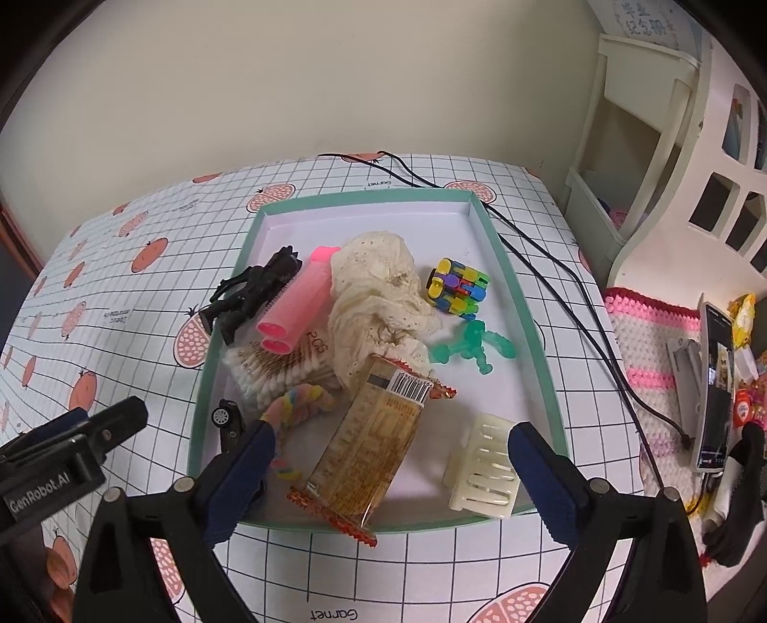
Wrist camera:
The colourful block toy at x=456, y=288 width?
a: 42 millimeters
b: 23 millimeters
a

Check which of the cream comb-like clip at x=480, y=474 and the colourful block toy at x=456, y=288 is farther from the camera.
a: the cream comb-like clip
b: the colourful block toy
b

Camera distance of the pink tube?
a: 83 millimeters
b: 154 millimeters
b

